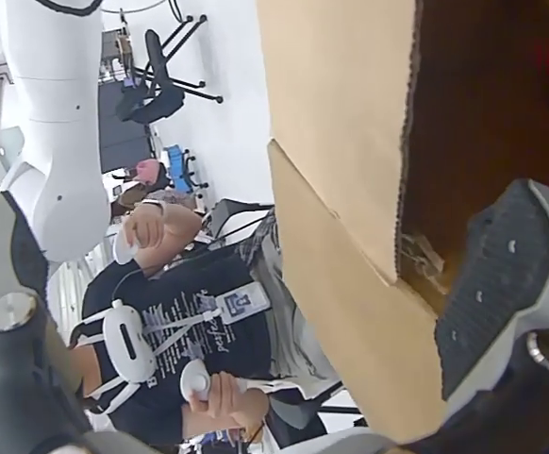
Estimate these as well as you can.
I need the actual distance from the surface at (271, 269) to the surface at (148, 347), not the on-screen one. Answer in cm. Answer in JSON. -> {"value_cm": 31.2}
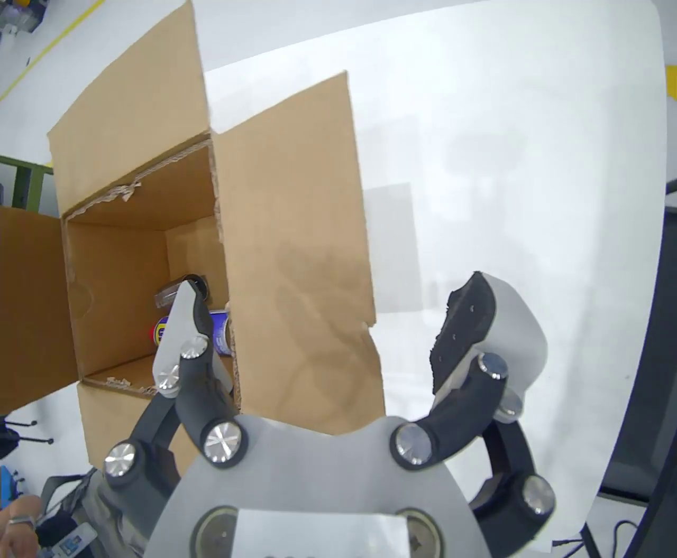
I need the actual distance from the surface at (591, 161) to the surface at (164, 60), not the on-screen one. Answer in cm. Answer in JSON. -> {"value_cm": 40.9}
